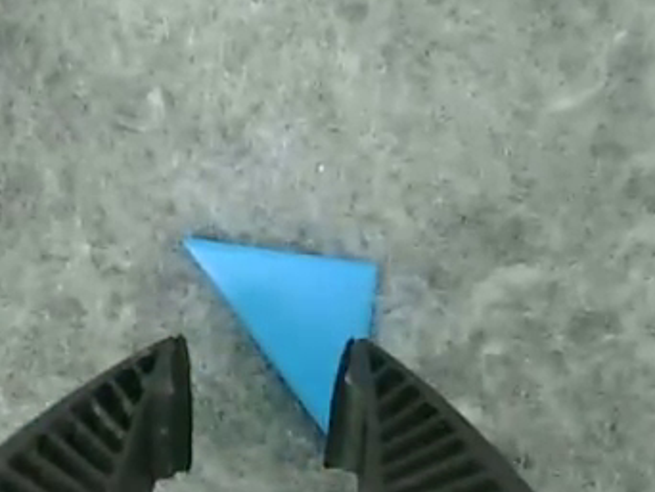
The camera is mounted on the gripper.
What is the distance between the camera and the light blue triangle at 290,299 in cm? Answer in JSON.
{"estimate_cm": 14.9}
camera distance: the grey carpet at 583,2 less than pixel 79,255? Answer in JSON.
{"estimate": false}
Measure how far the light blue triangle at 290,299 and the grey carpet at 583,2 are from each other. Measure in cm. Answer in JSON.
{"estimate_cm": 8.3}
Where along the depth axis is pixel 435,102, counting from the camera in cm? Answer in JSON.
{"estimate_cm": 16.5}
